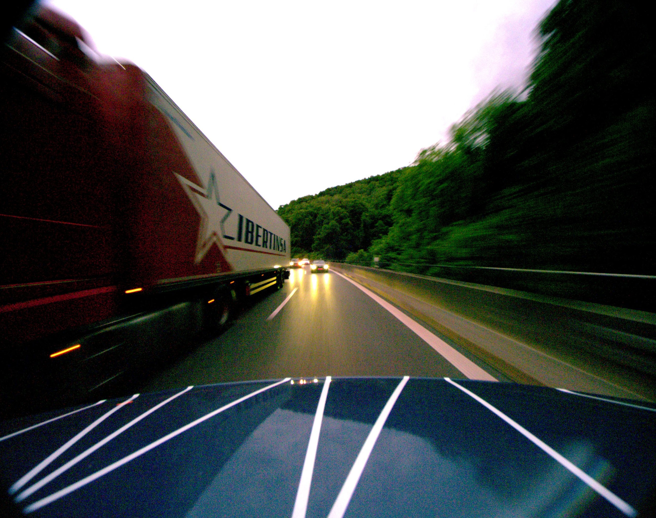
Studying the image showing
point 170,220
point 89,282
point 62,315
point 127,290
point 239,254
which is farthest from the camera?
point 239,254

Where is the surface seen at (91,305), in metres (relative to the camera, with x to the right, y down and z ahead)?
(-2.33, 0.43, 2.25)

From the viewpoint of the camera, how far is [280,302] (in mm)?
9174

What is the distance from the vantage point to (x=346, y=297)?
31.8ft

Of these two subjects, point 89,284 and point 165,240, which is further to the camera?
point 165,240

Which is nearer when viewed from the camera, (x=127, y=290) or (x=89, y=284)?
(x=89, y=284)

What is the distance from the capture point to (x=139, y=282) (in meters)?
2.85

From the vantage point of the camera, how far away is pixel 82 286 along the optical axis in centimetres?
215

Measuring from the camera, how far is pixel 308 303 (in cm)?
858

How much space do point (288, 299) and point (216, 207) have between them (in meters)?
5.64

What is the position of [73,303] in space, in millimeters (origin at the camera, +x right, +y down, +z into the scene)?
(-2303, 373, 2074)

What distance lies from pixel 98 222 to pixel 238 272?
3738mm

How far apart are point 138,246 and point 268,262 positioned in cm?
652

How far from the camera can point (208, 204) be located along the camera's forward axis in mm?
4481

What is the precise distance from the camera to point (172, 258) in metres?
3.40

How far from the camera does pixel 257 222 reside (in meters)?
7.84

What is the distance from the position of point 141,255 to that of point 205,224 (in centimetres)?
164

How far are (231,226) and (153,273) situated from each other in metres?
2.81

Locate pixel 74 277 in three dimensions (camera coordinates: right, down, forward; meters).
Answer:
(-2.33, 0.14, 2.10)

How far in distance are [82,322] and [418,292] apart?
7.16 meters

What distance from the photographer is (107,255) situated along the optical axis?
2390 millimetres

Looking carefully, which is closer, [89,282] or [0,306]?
[0,306]

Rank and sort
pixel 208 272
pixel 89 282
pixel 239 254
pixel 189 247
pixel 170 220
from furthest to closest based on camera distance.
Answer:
pixel 239 254, pixel 208 272, pixel 189 247, pixel 170 220, pixel 89 282
